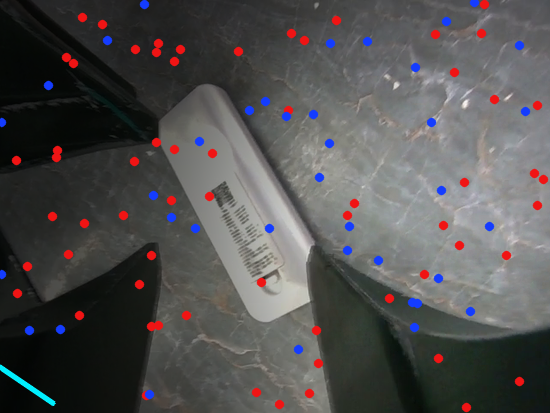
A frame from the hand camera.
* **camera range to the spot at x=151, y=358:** 24.3 cm.
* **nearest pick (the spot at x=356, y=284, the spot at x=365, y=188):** The spot at x=356, y=284.
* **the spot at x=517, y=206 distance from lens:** 16.9 cm.
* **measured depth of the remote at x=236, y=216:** 19.3 cm.
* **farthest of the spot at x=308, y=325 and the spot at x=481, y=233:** The spot at x=308, y=325.
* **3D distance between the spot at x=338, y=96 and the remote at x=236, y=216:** 8.1 cm.
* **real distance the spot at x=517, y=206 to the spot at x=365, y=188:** 6.3 cm.
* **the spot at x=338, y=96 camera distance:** 19.4 cm.
